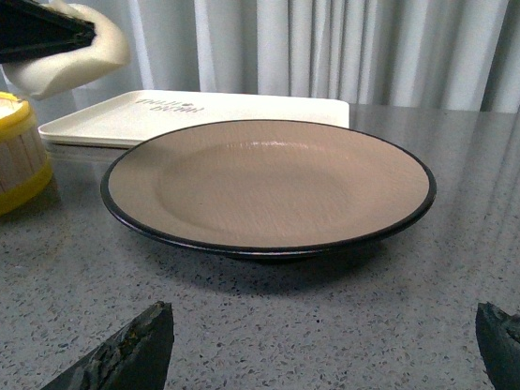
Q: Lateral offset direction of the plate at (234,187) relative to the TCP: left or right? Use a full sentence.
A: Relative to the gripper, the plate at (234,187) is on the left.
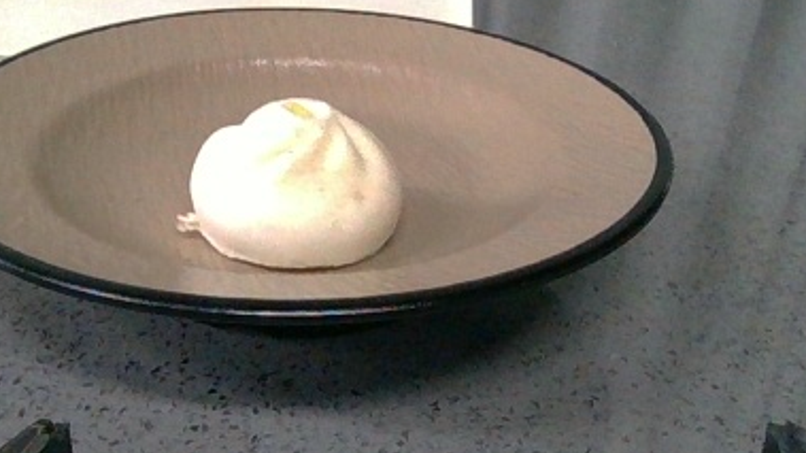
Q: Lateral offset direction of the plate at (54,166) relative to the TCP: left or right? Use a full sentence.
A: Relative to the gripper, the plate at (54,166) is on the left.
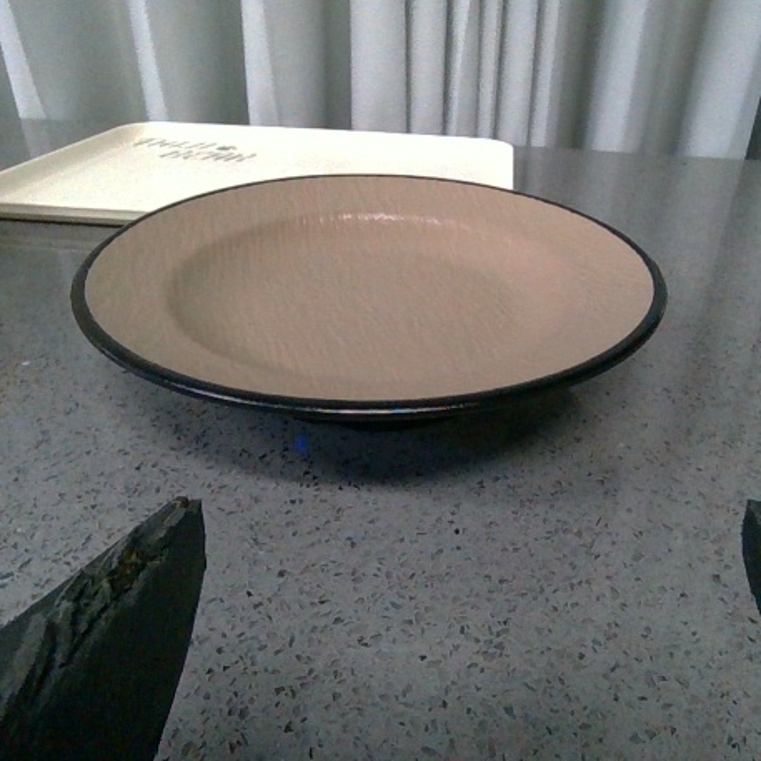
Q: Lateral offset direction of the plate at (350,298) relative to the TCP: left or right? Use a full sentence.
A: Relative to the gripper, the plate at (350,298) is on the left.
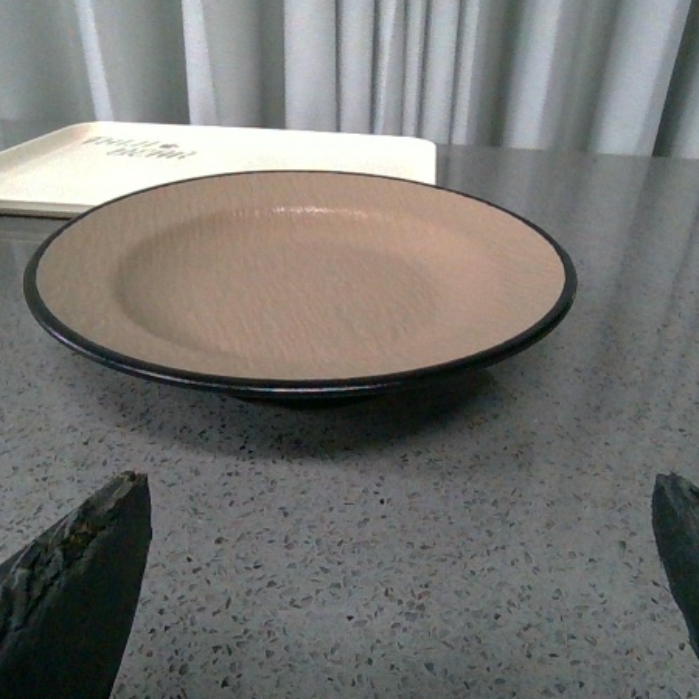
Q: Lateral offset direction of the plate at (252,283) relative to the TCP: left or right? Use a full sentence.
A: Relative to the gripper, the plate at (252,283) is on the left.
